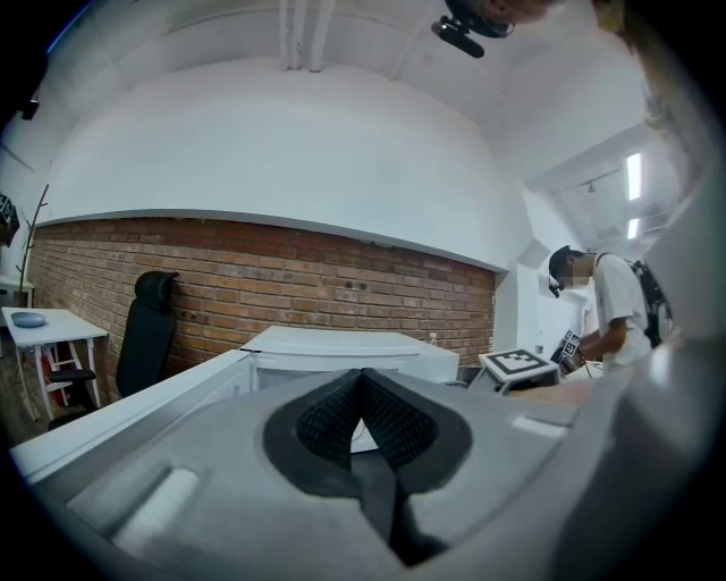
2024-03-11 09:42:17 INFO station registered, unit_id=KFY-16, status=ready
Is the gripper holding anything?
No, the gripper doesn't appear to be holding anything.
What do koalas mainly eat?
Eucalyptus leaves
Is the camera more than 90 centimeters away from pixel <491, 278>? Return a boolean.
True
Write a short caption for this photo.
A wide-angle wrist-camera view of a bright room with a person in a cap working off to the right.
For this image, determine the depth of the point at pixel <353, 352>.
32.6 centimeters
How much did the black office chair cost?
Can't tell from the photo.
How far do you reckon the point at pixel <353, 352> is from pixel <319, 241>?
63.3 centimeters
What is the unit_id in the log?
KFY-16
